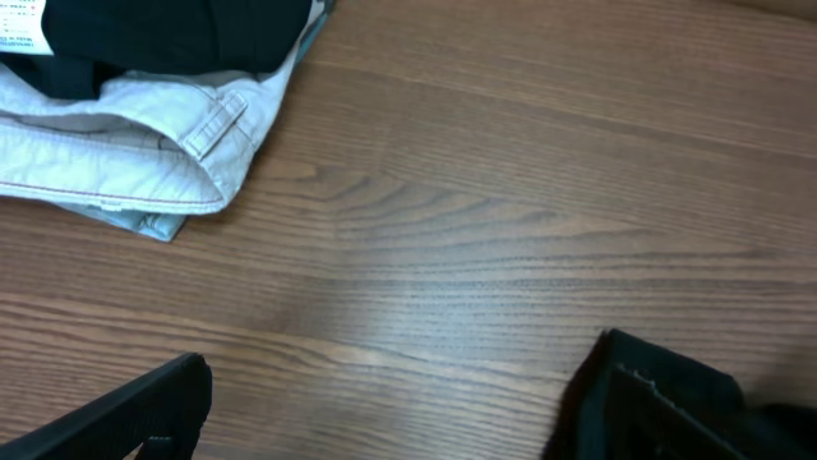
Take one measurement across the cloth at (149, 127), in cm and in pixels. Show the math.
Physical span ≈ 7.6 cm
Edge pixels: (146, 73), (155, 212)
Span in pixels = √((155 - 146)² + (212 - 73)²) = 139 px
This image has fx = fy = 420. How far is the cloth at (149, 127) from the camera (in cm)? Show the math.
Depth = focal length × physical span / span in pixels = 420 × 7.6 / 139 = 23.0 cm
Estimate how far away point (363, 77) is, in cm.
33.6
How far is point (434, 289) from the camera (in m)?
0.295
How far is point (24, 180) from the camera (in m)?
0.230
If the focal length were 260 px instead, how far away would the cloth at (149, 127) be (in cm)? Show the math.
Depth = focal length × physical span / span in pixels = 260 × 7.6 / 139 = 14.2 cm
